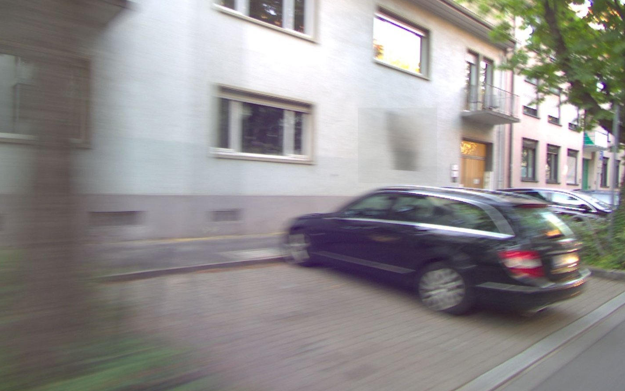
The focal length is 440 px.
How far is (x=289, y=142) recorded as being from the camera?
11.1 m

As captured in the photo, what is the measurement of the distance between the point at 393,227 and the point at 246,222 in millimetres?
4844

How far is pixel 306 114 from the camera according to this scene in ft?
37.8

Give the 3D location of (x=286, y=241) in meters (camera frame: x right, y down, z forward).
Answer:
(-0.46, 0.77, 7.68)

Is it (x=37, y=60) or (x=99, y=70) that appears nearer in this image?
(x=37, y=60)

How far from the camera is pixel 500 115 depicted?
17403 millimetres

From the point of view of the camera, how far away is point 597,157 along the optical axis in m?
29.1

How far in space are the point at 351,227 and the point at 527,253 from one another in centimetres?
235

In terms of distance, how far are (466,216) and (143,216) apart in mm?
5816

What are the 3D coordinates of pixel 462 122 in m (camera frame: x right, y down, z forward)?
(5.63, -2.65, 17.00)

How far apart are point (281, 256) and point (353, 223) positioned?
5.80ft

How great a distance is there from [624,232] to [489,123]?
1081 cm

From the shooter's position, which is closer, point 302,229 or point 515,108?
point 302,229

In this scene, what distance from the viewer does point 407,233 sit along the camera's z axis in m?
5.72

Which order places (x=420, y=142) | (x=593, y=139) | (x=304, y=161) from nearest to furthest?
(x=304, y=161)
(x=420, y=142)
(x=593, y=139)

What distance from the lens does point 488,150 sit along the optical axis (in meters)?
19.3

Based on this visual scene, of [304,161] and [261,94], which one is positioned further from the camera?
[304,161]

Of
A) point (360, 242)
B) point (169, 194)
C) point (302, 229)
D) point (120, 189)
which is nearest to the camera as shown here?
point (360, 242)

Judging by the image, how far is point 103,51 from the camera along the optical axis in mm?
2153

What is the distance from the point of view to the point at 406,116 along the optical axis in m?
14.4

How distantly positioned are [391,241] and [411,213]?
51 cm

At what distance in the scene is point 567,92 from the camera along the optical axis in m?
10.1

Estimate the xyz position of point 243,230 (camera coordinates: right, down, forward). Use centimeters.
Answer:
(-157, 76, 993)
